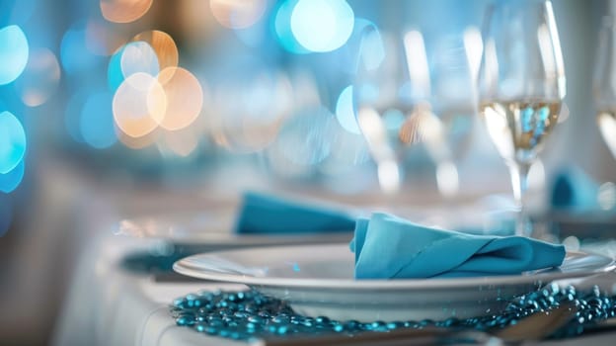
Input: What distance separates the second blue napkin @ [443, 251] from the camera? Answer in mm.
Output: approximately 829mm
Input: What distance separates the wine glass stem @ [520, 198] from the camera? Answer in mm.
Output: approximately 979mm
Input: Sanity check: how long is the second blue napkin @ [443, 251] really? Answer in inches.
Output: approximately 5.6in
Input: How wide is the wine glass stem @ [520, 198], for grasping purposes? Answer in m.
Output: approximately 0.009m
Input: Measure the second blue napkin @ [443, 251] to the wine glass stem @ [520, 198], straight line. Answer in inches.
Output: approximately 6.7in
